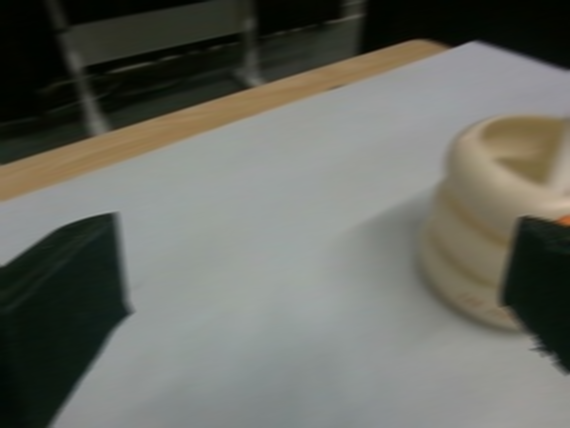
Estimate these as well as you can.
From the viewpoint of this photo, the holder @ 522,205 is 0.181 m away.
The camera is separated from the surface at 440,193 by 0.235 m.
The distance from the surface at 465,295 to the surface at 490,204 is 0.065 m.
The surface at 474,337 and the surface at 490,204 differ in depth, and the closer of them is the surface at 490,204.
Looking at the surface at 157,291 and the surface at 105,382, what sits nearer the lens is the surface at 105,382.
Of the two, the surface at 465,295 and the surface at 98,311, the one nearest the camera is the surface at 98,311.
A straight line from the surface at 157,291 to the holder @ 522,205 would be 0.216 m long.
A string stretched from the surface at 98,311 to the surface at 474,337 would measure 0.223 m.
